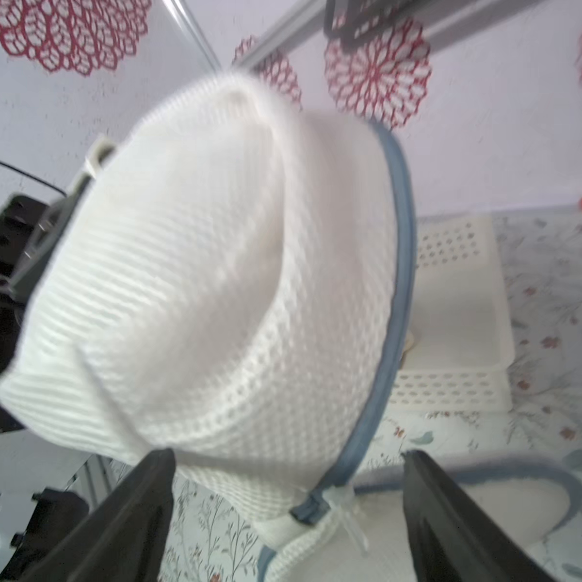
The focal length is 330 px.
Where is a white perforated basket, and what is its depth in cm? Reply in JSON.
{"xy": [472, 292], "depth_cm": 47.2}
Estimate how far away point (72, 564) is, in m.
0.056
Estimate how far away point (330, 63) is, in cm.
63.1
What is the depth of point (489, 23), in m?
0.453
